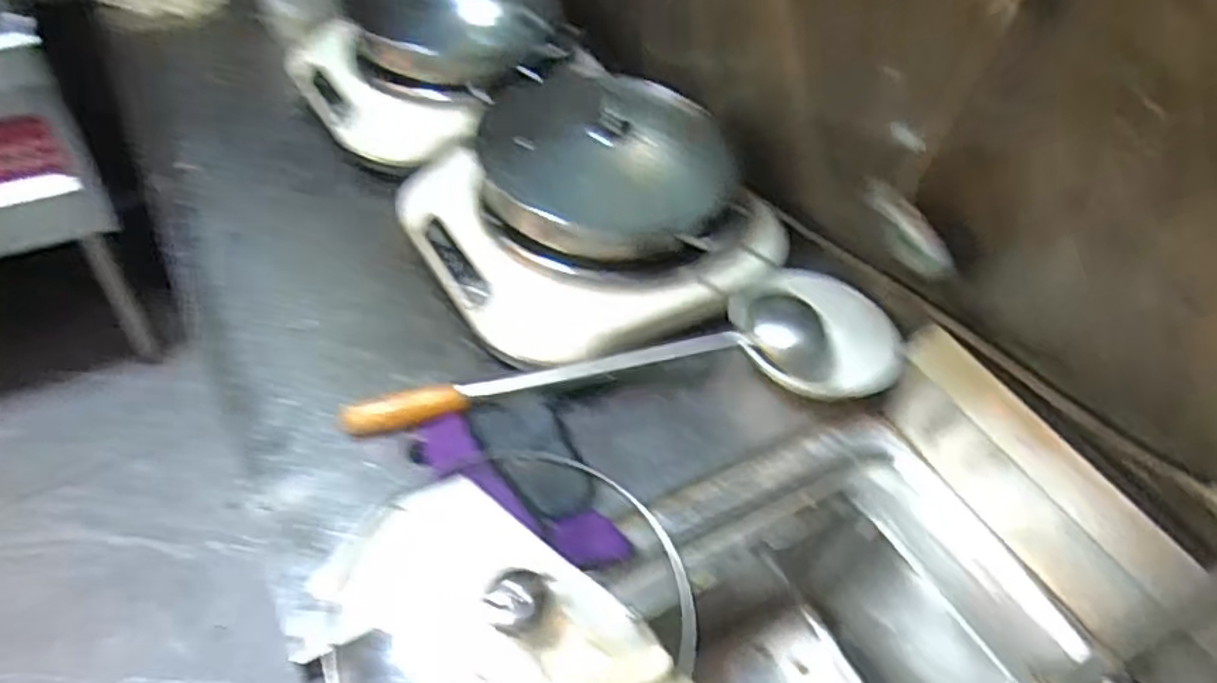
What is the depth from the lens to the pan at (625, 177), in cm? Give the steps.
Edge pixels: (480, 164), (738, 166)
True span parallel to the image plane ≈ 25.2 cm
Apparent span = √((738 − 480)² + (166 − 164)²) = 258 px
Focal length ≈ 780 px
Depth = focal length × true span ÷ apparent span = 780 × 25.2 ÷ 258 = 76.2 cm
